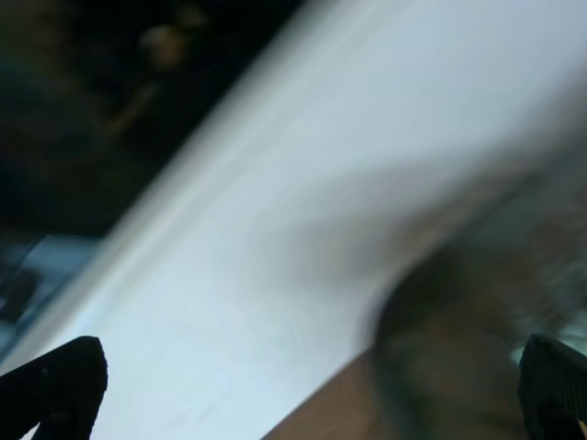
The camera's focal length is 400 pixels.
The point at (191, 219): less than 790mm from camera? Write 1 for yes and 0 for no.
1
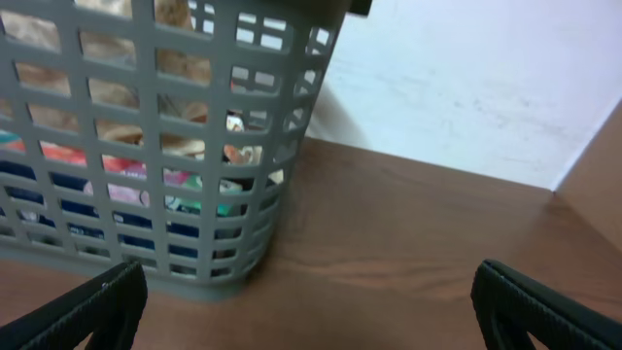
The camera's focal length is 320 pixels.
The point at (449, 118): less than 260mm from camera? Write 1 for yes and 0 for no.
0
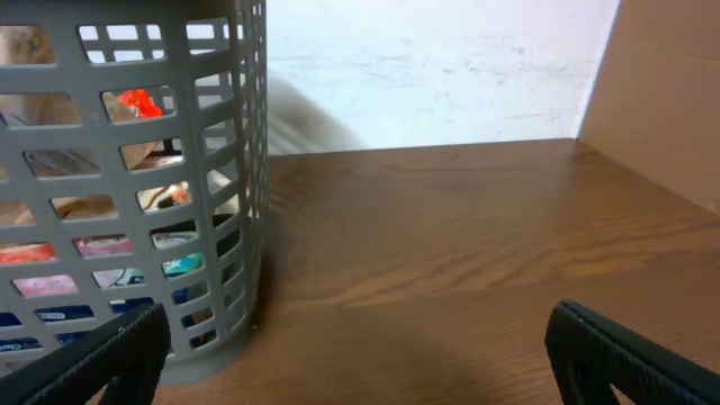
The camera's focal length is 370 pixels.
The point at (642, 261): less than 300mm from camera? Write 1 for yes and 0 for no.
0
